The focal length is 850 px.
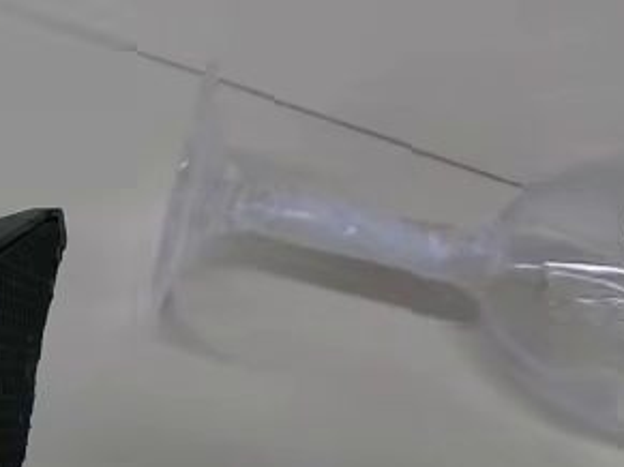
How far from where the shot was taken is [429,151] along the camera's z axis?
0.997 ft

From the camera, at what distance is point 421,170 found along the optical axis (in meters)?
0.29

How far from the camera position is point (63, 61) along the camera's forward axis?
0.28 meters

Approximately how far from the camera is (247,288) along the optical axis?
24.4 cm

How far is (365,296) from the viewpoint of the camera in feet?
0.83

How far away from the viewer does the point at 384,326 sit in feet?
0.81

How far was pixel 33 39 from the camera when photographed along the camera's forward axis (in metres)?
0.28

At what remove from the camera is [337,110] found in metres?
0.31
